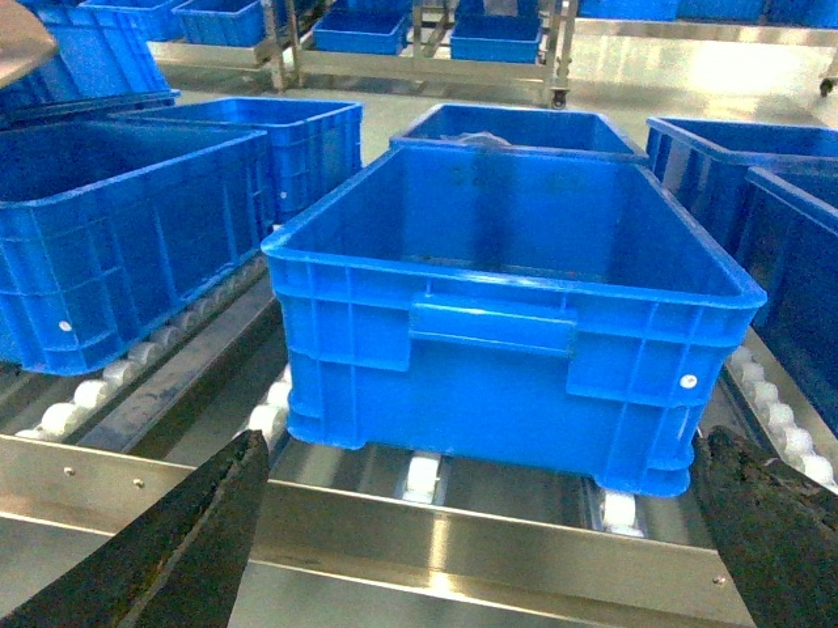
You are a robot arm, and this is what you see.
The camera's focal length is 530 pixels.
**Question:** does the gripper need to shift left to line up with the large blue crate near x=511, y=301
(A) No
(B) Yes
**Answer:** (A) No

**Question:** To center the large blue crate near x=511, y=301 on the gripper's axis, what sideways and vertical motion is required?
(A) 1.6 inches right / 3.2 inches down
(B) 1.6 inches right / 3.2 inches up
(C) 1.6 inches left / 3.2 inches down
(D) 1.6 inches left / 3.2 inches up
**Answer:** (A) 1.6 inches right / 3.2 inches down

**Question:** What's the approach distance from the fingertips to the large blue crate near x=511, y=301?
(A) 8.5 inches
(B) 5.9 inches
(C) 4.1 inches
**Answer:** (A) 8.5 inches

